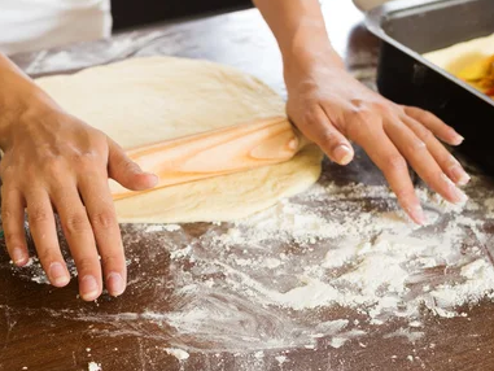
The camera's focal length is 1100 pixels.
**Give me the depth of the wooden rolling pin at (215, 153).
(a) 196.2 centimetres (b) 97.5 centimetres**
(b) 97.5 centimetres

**what depth is the rolled dough at (182, 114) at
(a) 107.6 centimetres (b) 472.0 centimetres (c) 225.4 centimetres**
(a) 107.6 centimetres

**What's the 3D distance the wooden rolling pin at (215, 153) to the rolled dough at (182, 114)?
(a) 11.4 centimetres (b) 6.6 centimetres (c) 19.5 centimetres**
(a) 11.4 centimetres

